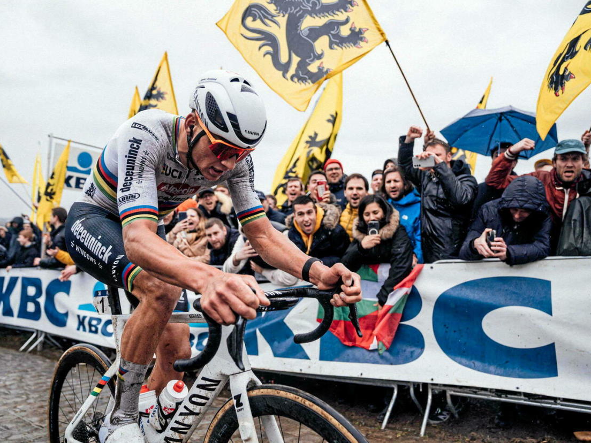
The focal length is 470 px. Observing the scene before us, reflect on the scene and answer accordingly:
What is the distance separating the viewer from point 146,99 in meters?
9.53

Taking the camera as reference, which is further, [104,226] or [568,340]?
[568,340]

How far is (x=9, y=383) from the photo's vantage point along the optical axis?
18.8 feet

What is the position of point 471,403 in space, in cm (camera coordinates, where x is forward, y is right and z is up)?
(471, 176, -182)

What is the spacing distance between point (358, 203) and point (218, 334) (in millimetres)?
4090

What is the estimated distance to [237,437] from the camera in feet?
6.85

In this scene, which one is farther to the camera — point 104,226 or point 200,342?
point 200,342

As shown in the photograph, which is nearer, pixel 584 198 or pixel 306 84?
pixel 584 198

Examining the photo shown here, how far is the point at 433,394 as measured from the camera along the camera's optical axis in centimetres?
449

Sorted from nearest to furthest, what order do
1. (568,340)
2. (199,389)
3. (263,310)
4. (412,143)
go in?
(263,310) → (199,389) → (568,340) → (412,143)

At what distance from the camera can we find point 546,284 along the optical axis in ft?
13.2

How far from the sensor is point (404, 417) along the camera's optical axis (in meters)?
4.54

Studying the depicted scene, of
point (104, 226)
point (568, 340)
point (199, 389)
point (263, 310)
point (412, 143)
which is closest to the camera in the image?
point (263, 310)

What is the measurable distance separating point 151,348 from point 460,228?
144 inches

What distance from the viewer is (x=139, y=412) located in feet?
8.25

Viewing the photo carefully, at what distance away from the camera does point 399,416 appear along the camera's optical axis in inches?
180

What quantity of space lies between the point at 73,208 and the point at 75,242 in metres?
0.26

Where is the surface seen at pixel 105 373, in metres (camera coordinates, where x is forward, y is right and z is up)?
(2.72, -1.11, -0.89)

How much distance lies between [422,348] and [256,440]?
2.89 meters

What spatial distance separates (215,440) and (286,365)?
122 inches

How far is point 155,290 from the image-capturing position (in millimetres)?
2166

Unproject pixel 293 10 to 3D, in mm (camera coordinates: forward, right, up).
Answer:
(6016, -25, 2705)

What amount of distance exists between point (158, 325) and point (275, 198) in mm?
6911
